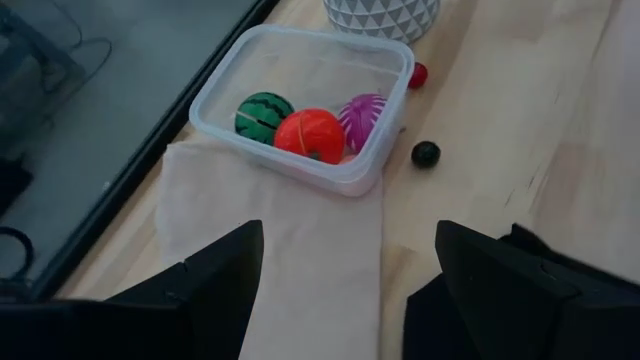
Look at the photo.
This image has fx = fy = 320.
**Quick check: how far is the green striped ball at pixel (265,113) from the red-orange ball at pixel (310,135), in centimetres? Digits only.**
6.0

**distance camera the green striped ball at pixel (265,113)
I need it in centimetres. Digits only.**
29.5

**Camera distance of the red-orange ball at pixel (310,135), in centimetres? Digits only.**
26.1

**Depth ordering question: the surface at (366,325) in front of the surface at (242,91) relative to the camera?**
Yes.

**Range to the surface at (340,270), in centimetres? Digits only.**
27.2

